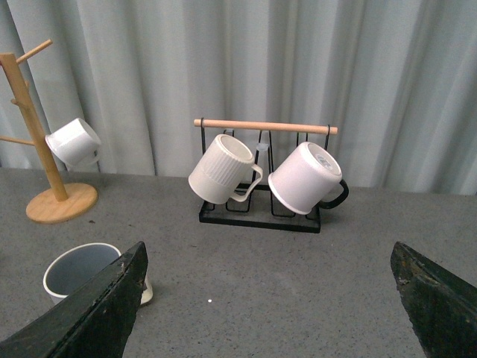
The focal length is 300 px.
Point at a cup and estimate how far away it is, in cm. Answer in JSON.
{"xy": [226, 162], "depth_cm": 47.2}
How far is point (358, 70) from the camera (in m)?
0.593
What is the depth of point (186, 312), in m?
0.395
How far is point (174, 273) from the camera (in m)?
0.455
